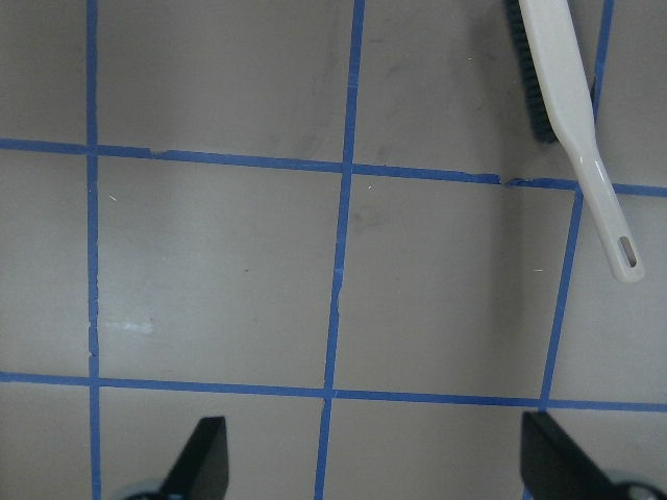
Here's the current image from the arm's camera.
Question: Which is closer: the surface at column 280, row 457, the surface at column 29, row 28? Answer in a sentence.
Answer: Between the surface at column 29, row 28 and the surface at column 280, row 457, the nearer to the camera turns out to be the surface at column 29, row 28.

Question: Quick one: depth of the surface at column 26, row 55? Give it in mm. Answer in a sentence.
Answer: The distance between the lens and the surface at column 26, row 55 is 440 millimetres.

Question: Are the camera and the surface at column 55, row 168 separated by more than 230 millimetres? Yes or no?
Answer: Yes.

Question: distance from camera to the surface at column 362, row 149? Give it in mm. Answer in a sentence.
Answer: Relative to the camera, the surface at column 362, row 149 sits at a depth of 471 millimetres.

Question: I need to know: is the surface at column 613, row 394 over 1300 millimetres from the camera? Yes or no?
Answer: No.

Question: Find the distance between the surface at column 563, row 32 and the camera. Give it in mm. Answer in a sentence.
Answer: The image puts the surface at column 563, row 32 at a depth of 410 millimetres.

